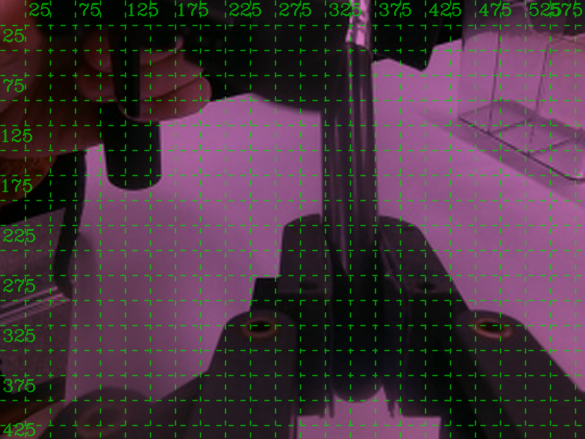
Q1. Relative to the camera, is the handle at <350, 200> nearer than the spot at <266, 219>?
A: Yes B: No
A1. A

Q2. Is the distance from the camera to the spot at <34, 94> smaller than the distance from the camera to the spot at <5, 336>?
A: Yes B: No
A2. A

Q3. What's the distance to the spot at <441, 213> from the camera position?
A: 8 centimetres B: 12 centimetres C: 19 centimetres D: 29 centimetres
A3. D

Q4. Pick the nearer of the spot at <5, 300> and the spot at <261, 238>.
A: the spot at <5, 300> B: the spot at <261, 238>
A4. B

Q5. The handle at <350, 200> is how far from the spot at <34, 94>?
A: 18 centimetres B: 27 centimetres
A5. A

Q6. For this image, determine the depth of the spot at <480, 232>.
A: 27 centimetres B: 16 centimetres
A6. A

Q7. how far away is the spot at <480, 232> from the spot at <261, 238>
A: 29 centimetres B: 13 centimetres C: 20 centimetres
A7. B

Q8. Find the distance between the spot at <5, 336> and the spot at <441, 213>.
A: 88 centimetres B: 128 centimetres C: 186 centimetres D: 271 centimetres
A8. B

